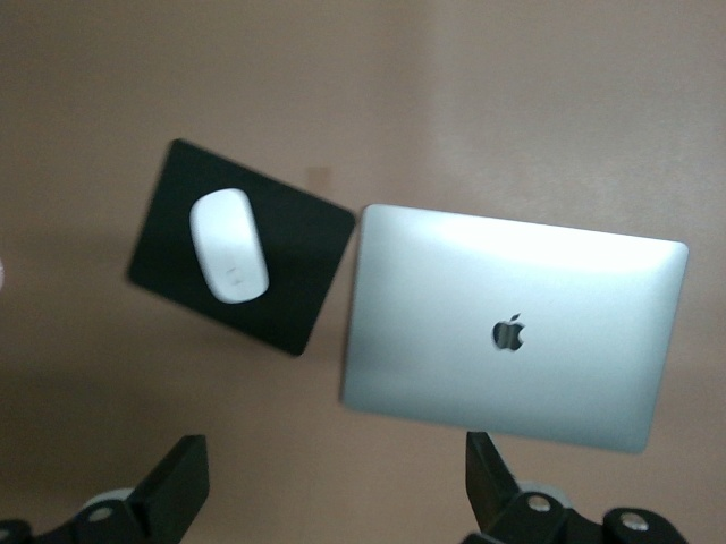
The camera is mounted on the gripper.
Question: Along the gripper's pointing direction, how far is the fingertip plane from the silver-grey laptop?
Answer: 0.26 metres in the pointing direction.

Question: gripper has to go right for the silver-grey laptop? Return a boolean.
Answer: true

